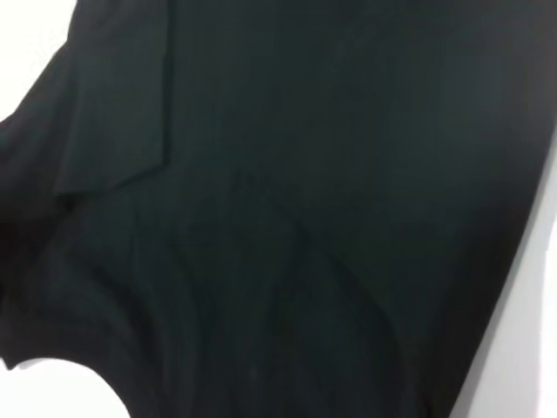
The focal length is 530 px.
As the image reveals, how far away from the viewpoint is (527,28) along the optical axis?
0.231 m

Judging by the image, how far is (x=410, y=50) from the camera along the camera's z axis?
0.862 ft

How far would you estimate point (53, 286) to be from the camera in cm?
38.9

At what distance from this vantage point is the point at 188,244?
316 millimetres

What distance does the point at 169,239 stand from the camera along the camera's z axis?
0.327 meters

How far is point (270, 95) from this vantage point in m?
0.309

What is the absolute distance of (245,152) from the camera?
309mm

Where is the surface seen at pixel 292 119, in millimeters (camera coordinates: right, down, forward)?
(5, -51, 295)

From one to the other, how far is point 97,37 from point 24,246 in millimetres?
184

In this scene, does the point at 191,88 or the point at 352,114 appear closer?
the point at 352,114

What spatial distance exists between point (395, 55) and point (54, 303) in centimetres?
28.8

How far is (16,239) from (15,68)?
0.694 feet

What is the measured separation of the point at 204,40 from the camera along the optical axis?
35.8cm

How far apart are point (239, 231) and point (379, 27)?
0.132 meters

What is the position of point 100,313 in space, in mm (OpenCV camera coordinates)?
(-119, 67, 346)

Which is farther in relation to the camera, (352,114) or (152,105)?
(152,105)

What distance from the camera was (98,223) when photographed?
14.89 inches

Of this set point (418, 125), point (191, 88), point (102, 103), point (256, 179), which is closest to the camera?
point (418, 125)

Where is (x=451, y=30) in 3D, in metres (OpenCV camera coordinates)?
(0.080, -0.086, 0.253)

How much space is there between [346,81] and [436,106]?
0.055 metres

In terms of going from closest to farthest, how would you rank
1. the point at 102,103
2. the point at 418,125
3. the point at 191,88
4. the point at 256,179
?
the point at 418,125 → the point at 256,179 → the point at 191,88 → the point at 102,103

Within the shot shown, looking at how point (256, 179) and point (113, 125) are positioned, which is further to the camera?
point (113, 125)

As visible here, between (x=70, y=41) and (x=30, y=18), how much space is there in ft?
0.426
